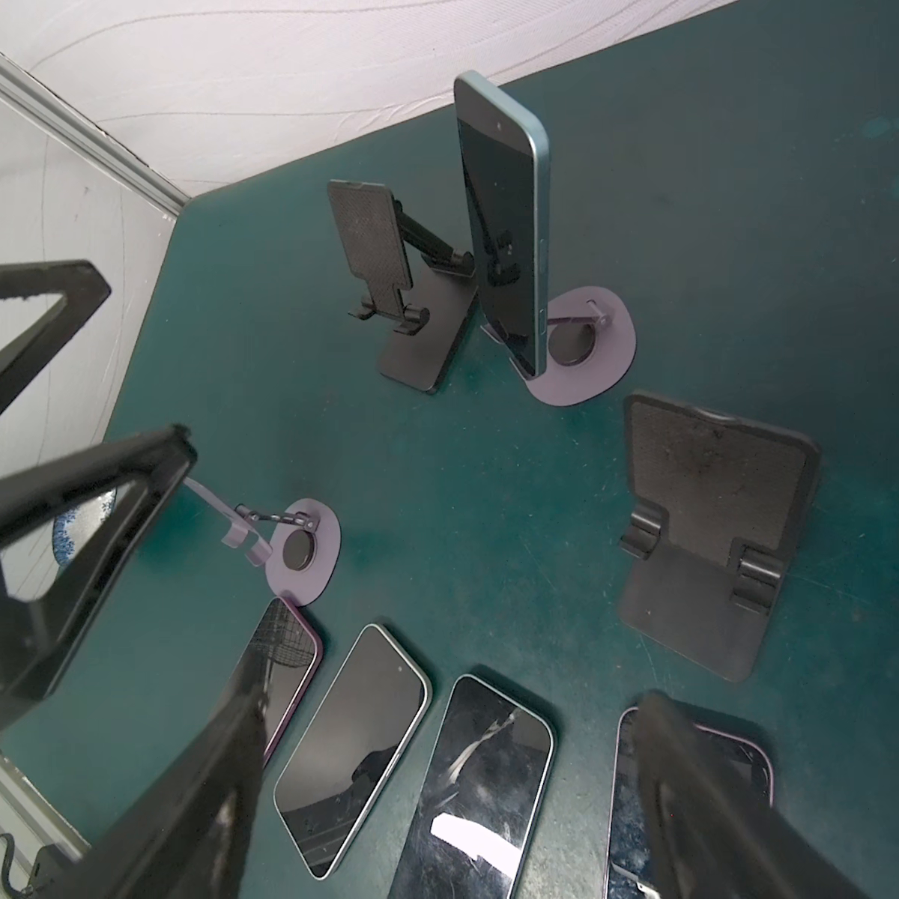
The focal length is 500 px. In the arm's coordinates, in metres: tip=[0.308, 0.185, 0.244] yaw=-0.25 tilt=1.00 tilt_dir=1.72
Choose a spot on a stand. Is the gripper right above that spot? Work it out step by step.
Stand: pixel (374, 226)
Spot straight below the gripper: (658, 686)
Offset right in the picture ≈ -0.119 m
Offset up in the picture ≈ 0.268 m
Picture right, in the arm's axes = (cos(yaw), sin(yaw)) = (cos(-0.25), sin(-0.25)) = (0.969, -0.247)
Picture up, in the arm's axes = (-sin(yaw), cos(yaw)) = (0.247, 0.969)
Move = offset right × picture right + offset up × picture up = -0.119 × (0.969, -0.247) + 0.268 × (0.247, 0.969) = (-0.049, 0.289) m
Goal = tip + move = (0.308, 0.185) + (-0.049, 0.289) = (0.259, 0.474) m
Length of the move = √((-0.049)² + 0.289²) = 0.293 m
Lined up (within 0.02 m)? 0.293 ≥ 0.02, so no
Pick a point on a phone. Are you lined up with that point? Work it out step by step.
Phone: pixel (380, 694)
Spot straight below the gripper: (658, 686)
Offset right in the picture ≈ -0.185 m
Offset up in the picture ≈ -0.006 m
Picture right, in the arm's axes = (cos(yaw), sin(yaw)) = (cos(-0.25), sin(-0.25)) = (0.969, -0.247)
Picture up, in the arm's axes = (-sin(yaw), cos(yaw)) = (0.247, 0.969)
Move = offset right × picture right + offset up × picture up = -0.185 × (0.969, -0.247) + (-0.006) × (0.247, 0.969) = (-0.181, 0.040) m
Goal = tip + move = (0.308, 0.185) + (-0.181, 0.040) = (0.127, 0.225) m
Length of the move = √((-0.181)² + 0.040²) = 0.185 m
Lined up (within 0.02 m)? 0.185 ≥ 0.02, so no
